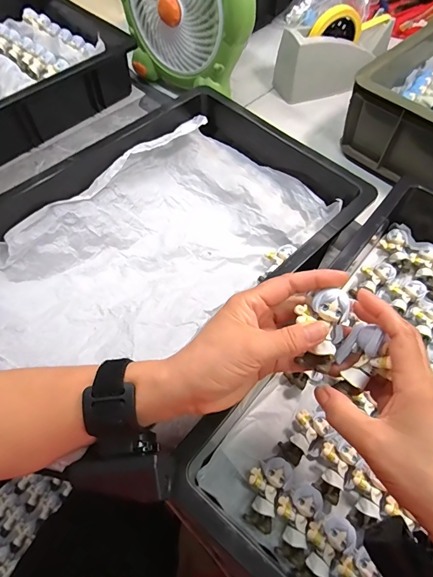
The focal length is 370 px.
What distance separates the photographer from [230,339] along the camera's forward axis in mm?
234

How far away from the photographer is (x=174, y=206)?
0.494m

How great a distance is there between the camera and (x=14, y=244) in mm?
421

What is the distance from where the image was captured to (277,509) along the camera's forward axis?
31.8 centimetres

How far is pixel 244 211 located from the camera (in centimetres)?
48.8

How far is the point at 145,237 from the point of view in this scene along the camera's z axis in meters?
0.473

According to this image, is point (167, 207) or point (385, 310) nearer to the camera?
point (385, 310)

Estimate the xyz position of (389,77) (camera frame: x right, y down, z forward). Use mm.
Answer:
(252, -308, 535)

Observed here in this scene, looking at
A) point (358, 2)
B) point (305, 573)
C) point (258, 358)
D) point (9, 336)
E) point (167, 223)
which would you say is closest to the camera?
point (258, 358)

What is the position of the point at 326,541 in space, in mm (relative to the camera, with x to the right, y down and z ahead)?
(95, 217, 309)

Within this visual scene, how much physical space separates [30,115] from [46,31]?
239mm

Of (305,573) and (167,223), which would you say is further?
(167,223)

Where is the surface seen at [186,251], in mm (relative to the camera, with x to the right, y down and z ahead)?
(-38, -46, 457)

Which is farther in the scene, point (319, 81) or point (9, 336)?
point (319, 81)

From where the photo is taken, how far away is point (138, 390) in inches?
9.21

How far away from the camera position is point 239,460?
1.165 feet

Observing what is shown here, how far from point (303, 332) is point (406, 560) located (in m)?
0.162

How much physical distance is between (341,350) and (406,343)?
5.0cm

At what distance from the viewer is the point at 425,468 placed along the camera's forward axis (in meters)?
0.212

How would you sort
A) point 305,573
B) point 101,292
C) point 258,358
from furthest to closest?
point 101,292 > point 305,573 > point 258,358

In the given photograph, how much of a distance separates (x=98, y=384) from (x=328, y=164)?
367mm

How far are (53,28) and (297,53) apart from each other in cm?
42.4

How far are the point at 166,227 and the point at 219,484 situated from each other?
304 millimetres
